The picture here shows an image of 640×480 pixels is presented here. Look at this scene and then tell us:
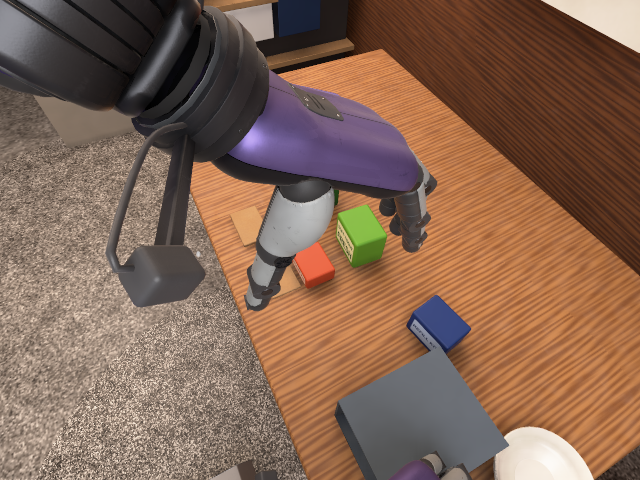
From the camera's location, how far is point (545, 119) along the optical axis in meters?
1.578

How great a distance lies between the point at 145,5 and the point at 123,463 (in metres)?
1.720

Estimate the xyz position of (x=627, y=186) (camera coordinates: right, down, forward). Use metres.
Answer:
(1.127, -0.196, 1.381)

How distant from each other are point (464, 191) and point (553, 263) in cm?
36.0

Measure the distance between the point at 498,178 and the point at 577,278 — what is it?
16.94 inches

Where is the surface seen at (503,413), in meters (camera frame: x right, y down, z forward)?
(0.436, 0.412, 0.895)

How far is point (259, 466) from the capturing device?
1.437 meters

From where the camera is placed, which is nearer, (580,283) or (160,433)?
(580,283)

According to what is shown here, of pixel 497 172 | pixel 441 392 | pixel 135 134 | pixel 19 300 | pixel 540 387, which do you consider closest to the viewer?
pixel 441 392

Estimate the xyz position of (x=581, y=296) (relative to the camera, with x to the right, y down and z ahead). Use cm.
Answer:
(75.3, 16.3, 108.5)

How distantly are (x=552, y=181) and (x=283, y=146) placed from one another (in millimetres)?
1765

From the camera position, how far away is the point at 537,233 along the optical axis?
3.990 feet

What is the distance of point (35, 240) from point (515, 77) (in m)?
2.506

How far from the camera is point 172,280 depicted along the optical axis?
0.138 m

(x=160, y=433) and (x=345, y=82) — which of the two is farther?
(x=345, y=82)

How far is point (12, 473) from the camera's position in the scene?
55.30 inches

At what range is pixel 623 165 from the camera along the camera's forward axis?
1.368 metres

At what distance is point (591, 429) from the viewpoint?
88.0cm

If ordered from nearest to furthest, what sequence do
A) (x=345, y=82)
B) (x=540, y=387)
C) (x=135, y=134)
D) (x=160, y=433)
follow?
1. (x=540, y=387)
2. (x=160, y=433)
3. (x=345, y=82)
4. (x=135, y=134)

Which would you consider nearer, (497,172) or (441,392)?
(441,392)

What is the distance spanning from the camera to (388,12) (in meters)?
2.235

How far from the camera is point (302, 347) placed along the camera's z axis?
977mm

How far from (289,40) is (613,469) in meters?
2.758
